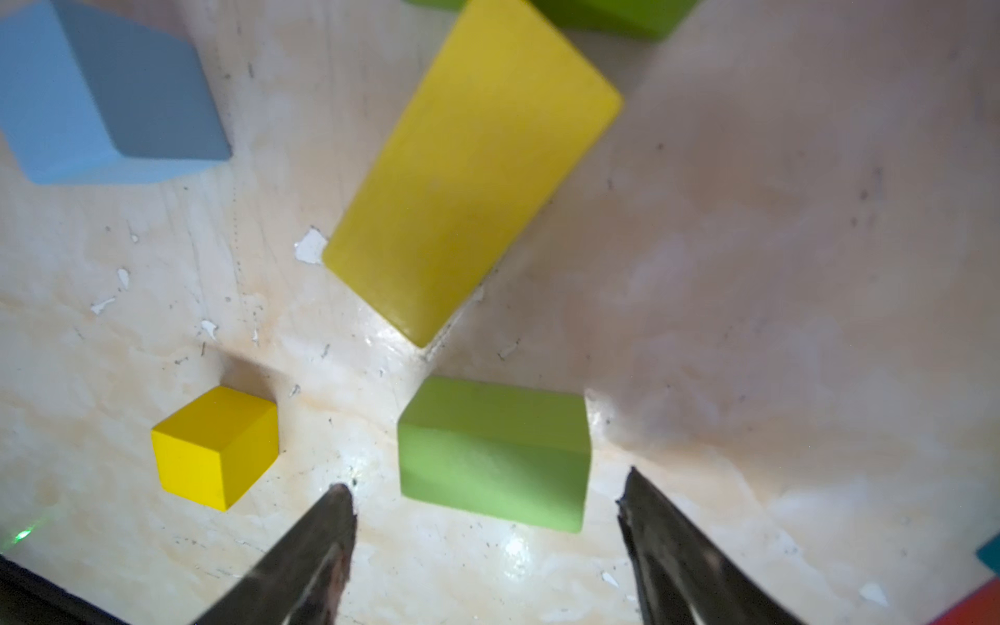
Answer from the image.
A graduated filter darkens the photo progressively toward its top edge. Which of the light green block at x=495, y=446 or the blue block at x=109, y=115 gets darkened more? the blue block
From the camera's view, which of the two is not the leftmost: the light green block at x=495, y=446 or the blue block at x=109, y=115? the light green block
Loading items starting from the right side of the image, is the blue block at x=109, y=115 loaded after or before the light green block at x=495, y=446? after
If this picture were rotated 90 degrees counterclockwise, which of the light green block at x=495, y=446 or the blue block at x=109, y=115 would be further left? the blue block
